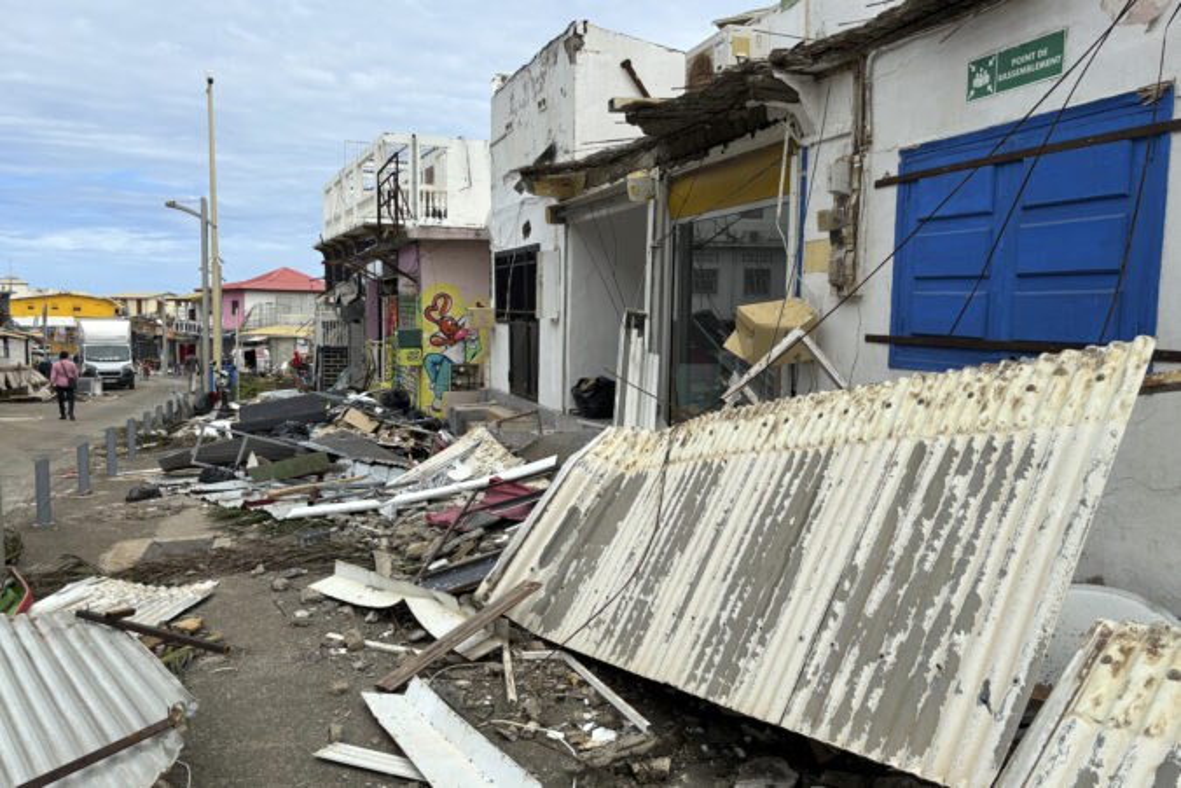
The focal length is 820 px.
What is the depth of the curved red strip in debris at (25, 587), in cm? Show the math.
Endpoints: (16, 567), (17, 615)
Real size ≈ 34.4 cm
Apparent size = sqrt((17 - 16)^2 + (615 - 567)^2) = 48 px
Depth = focal length * real size / apparent size = 820 * 34.4 / 48 = 587.7 cm
